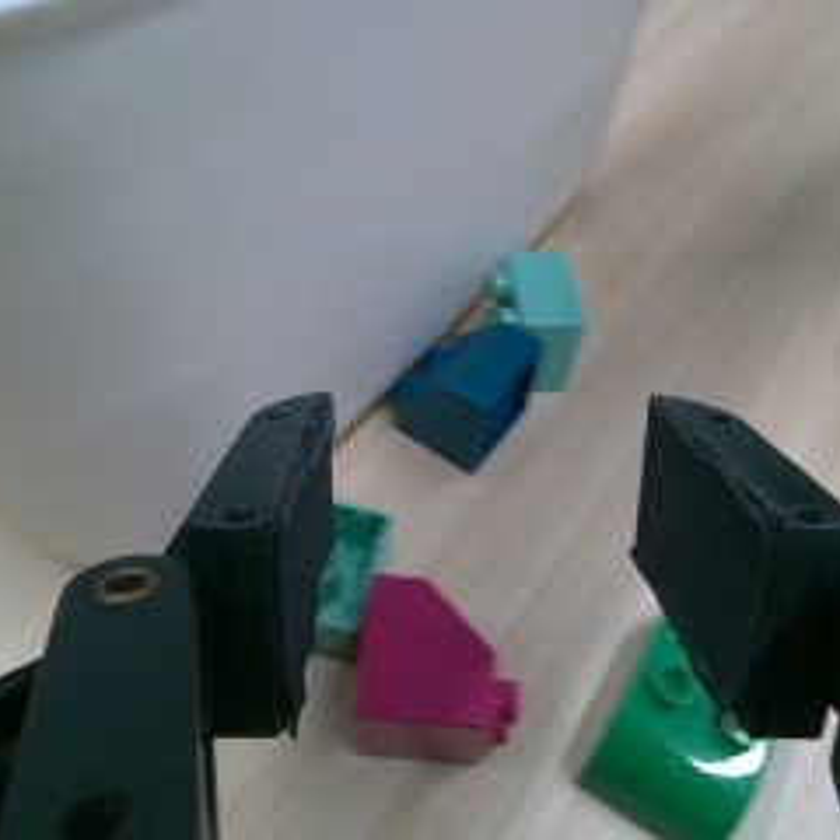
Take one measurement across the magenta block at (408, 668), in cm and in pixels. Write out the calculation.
True size: about 2.8 cm
Edge pixels: (358, 668), (491, 668)
Size in pixels = 491 - 358 = 133 px
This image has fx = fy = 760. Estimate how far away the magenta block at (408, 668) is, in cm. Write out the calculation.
Distance = focal length * true size / size in pixels = 760 * 2.8 / 133 = 16.0 cm
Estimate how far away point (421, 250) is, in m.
0.196
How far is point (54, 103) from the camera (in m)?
0.088
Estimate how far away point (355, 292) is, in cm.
17.7
